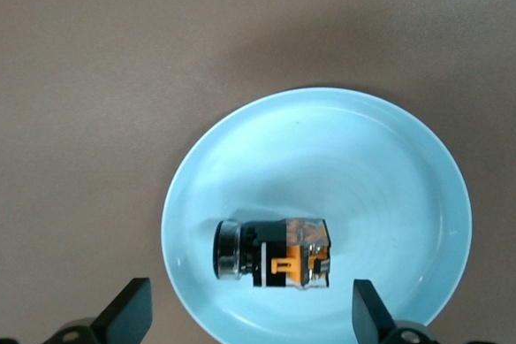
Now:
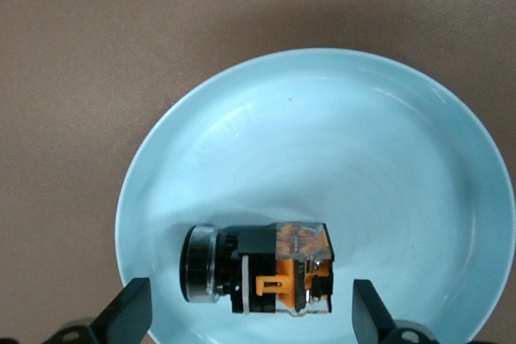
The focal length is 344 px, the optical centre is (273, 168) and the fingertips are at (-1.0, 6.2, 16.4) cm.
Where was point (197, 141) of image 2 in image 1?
[224, 155]
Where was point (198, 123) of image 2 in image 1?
[225, 141]
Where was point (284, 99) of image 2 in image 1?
[293, 123]
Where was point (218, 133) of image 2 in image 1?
[241, 148]
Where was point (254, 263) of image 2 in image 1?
[270, 248]
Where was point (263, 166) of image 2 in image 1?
[276, 174]
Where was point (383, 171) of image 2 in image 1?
[370, 178]
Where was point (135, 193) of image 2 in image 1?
[176, 195]
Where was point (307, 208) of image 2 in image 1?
[310, 206]
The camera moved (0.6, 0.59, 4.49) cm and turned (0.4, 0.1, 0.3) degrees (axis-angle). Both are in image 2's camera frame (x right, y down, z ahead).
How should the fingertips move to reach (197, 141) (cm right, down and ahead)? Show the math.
In image 1: (224, 155)
Lens distortion: small
Without the rotation = (224, 155) rotated by (-0.4, -0.1, -0.3) degrees = (223, 158)
Disparity in x = 223 - 197 = 26 px
Pixels from centre = 223 - 273 = -50 px
Depth = (focal length * move right - pixels from centre * move ahead) / disparity = (344 * 0.6 - (-50) * 4.49) / 26 = (206.4 - (-224.5)) / 26 = 430.9 / 26 = 16.6 cm
Right of the camera = (x - centre x) * depth / focal length = (197 - 273) * 16.6 / 344 = -3.7 cm
Down from the camera = (y - centre y) * depth / focal length = (141 - 168) * 16.6 / 344 = -1.3 cm
From the fingertips = (right, down, depth) - fingertips = (-3.7, -1.3, 16.6) - (-1.0, 6.2, 16.4) = (-2.7, -7.5, 0.2) cm
Between the fingers? no
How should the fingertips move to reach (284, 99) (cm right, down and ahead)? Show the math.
In image 1: (293, 123)
Lens distortion: small
Without the rotation = (293, 123) rotated by (-0.4, -0.1, -0.3) degrees = (292, 125)
Disparity in y = 125 - 99 = 26 px
Pixels from centre = 125 - 168 = -43 px
Depth = (focal length * move down - pixels from centre * move ahead) / disparity = (344 * 0.59 - (-43) * 4.49) / 26 = (202.96 - (-193.07)) / 26 = 396.03 / 26 = 15.2 cm
Right of the camera = (x - centre x) * depth / focal length = (284 - 273) * 15.2 / 344 = 0.5 cm
Down from the camera = (y - centre y) * depth / focal length = (99 - 168) * 15.2 / 344 = -3.0 cm
From the fingertips = (right, down, depth) - fingertips = (0.5, -3.0, 15.2) - (-1.0, 6.2, 16.4) = (1.5, -9.2, -1.2) cm
Between the fingers? no
